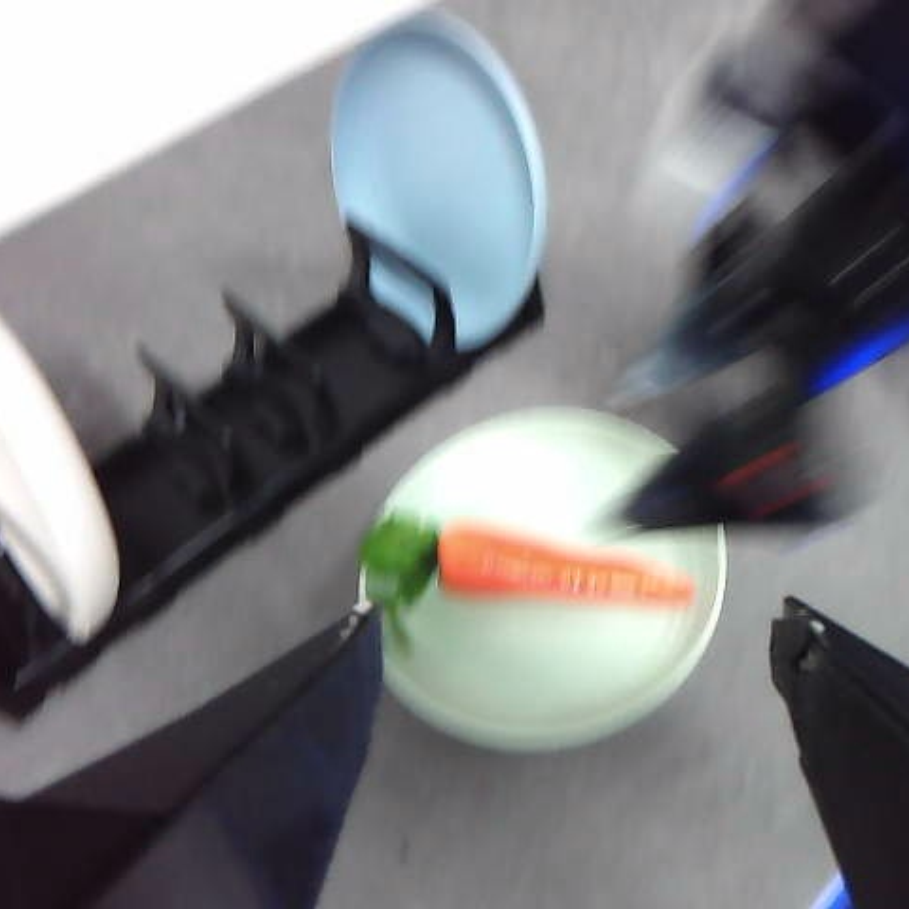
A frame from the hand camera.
Describe the move, relative to the hand, that would put the fingertips at the plate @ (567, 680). [mm] Reply in plain English.
=> 7 mm left, 200 mm down and 270 mm forward from the fingertips.
Please report the left/right offset of the carrot from the gripper. [mm] Reply in plain English.
=> It's 13 mm left.
How far should the end effector advance along its axis to be level with the carrot, in mm? Reply in plain English.
=> That'd be 306 mm.
